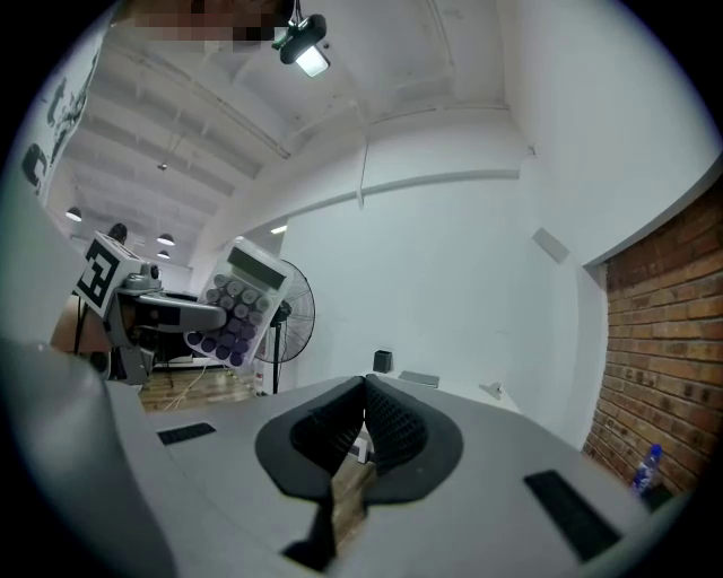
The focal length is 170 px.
distance from camera to the calculator at (235, 304)? Give it in cm. Answer in JSON.
Answer:
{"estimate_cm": 17}
distance from camera to point (249, 289)? Give it in cm. Answer in JSON.
Answer:
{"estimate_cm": 18}
distance from camera to point (306, 366)? Give it in cm. Answer in JSON.
Answer:
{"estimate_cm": 145}
